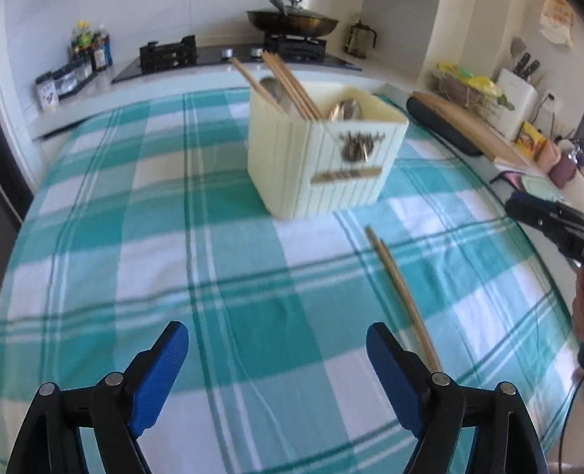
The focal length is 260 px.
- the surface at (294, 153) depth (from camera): 22.9 centimetres
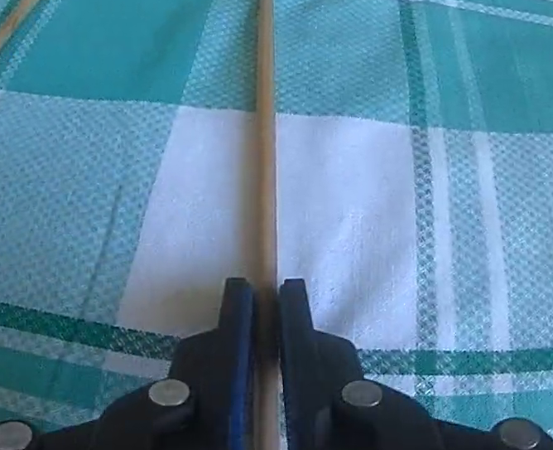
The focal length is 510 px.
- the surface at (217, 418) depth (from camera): 7.8 centimetres
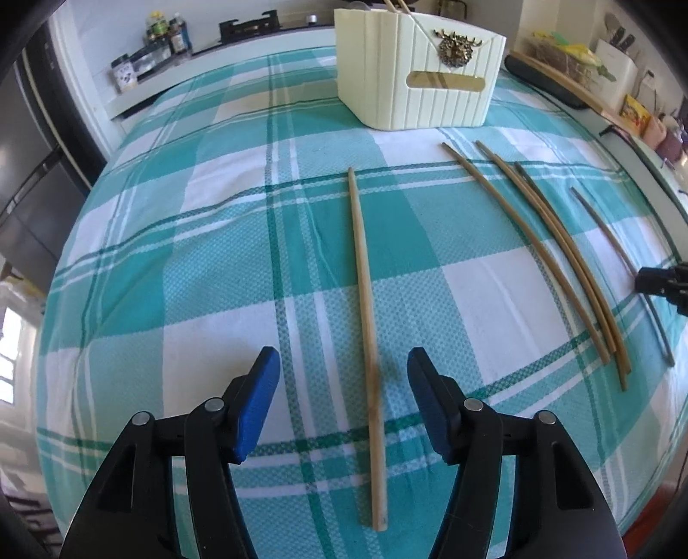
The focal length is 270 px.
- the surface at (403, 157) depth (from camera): 20.5 centimetres
